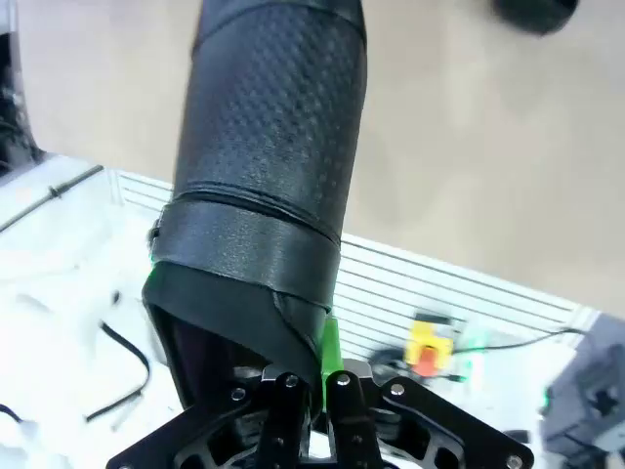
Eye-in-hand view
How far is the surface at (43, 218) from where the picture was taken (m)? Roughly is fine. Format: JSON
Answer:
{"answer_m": 0.77}
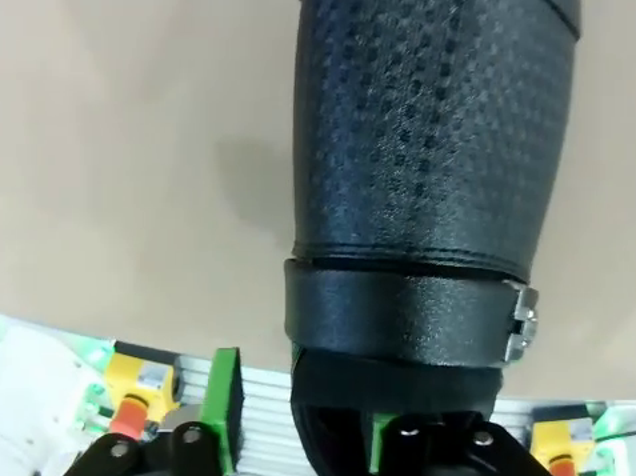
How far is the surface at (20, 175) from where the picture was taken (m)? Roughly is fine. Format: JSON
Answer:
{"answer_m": 0.21}
